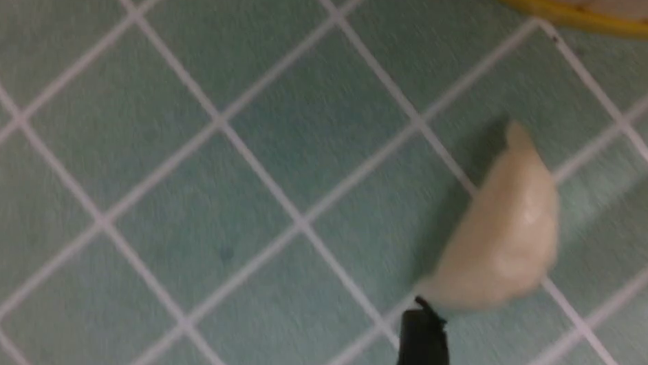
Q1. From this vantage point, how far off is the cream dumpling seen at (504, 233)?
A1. 6.7 inches

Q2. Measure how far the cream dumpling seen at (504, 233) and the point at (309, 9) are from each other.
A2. 3.4 inches

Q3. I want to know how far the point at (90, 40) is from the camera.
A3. 7.5 inches

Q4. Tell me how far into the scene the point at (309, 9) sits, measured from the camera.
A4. 7.4 inches

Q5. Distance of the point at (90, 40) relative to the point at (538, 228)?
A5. 5.6 inches

